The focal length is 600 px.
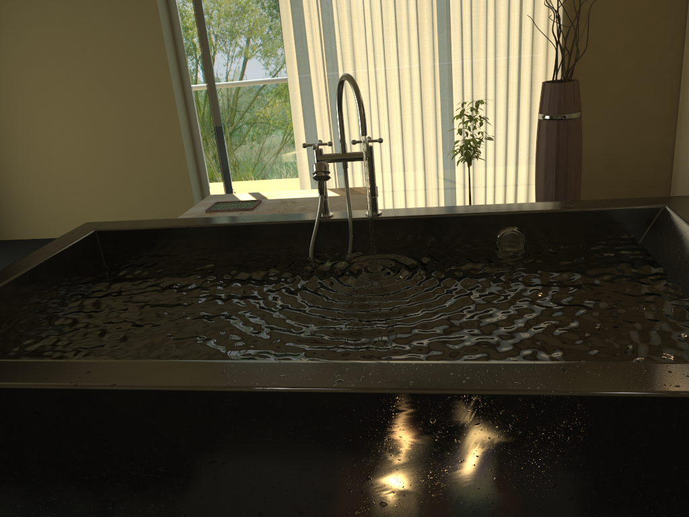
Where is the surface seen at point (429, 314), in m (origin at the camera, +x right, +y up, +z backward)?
(0.21, -0.16, -1.50)

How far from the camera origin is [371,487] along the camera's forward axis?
1.08 meters

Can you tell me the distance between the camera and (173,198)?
14.7ft

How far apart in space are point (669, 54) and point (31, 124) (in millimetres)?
4379

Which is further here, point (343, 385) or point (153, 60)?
point (153, 60)

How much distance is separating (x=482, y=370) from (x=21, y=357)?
114 centimetres

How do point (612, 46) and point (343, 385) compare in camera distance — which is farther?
point (612, 46)

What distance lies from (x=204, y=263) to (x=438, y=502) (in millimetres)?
1203

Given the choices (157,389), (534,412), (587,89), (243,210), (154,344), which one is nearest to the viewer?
(534,412)

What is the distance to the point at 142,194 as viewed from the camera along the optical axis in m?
4.51

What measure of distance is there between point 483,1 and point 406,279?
2.57 metres

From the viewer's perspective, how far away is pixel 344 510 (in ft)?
3.65

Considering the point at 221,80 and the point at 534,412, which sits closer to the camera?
the point at 534,412

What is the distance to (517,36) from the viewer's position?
367 centimetres

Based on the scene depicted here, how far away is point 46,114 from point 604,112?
3.90 meters

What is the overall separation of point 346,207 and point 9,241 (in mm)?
3090

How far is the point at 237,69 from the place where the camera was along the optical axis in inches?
166

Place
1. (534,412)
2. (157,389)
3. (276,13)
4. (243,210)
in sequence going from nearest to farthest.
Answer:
(534,412) < (157,389) < (243,210) < (276,13)

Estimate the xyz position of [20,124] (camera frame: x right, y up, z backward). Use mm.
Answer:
(-2428, 933, -4471)

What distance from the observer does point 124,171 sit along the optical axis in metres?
4.47

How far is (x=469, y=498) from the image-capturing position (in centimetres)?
106

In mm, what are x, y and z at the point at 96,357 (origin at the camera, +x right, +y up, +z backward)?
(-604, -262, -1453)

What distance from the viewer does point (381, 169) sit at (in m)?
4.10
